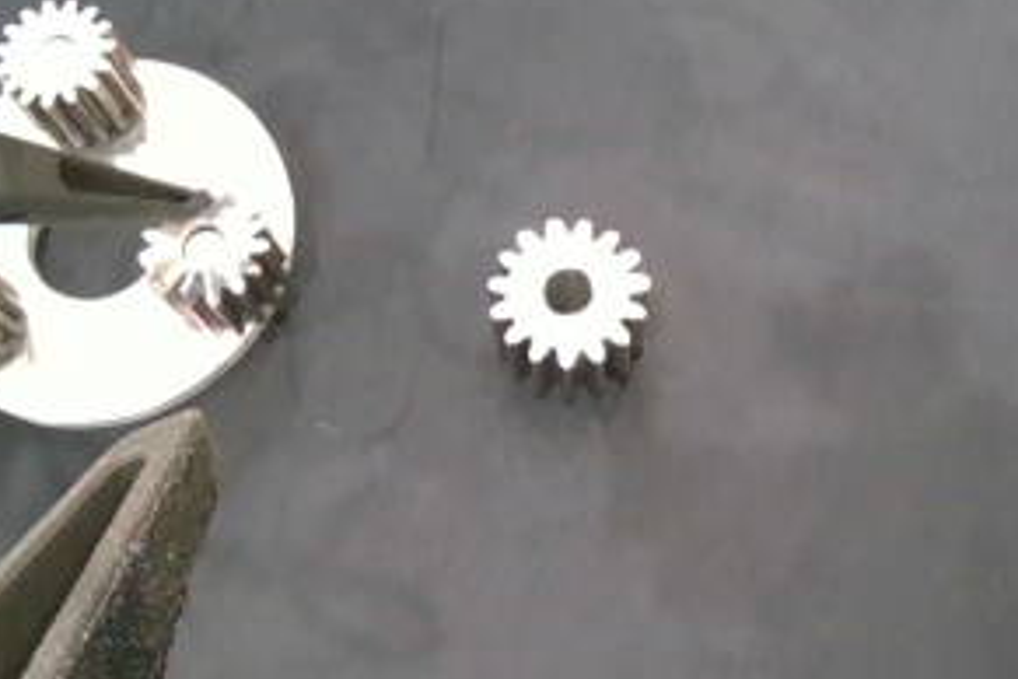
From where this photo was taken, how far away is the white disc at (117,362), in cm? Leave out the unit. 38
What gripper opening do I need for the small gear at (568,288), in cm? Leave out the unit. 5
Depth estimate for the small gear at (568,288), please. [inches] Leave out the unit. 14
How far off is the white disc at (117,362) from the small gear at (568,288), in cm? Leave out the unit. 15
